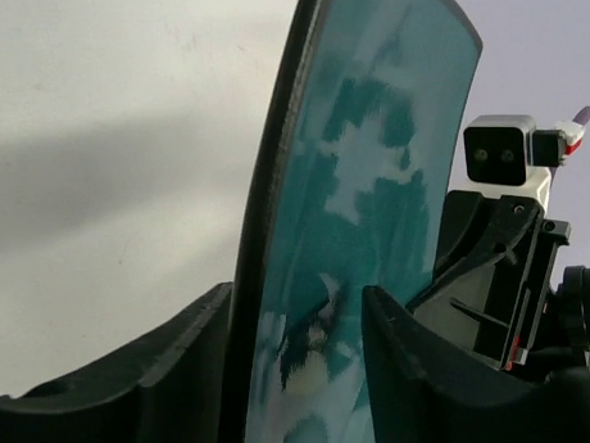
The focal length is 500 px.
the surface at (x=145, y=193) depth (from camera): 0.430 metres
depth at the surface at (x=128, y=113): 0.419 metres
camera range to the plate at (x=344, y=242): 0.144 metres
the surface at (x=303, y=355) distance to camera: 0.134 metres
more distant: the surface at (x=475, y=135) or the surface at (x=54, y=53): the surface at (x=54, y=53)
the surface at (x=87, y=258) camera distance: 0.385 metres
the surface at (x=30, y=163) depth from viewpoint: 0.351 metres
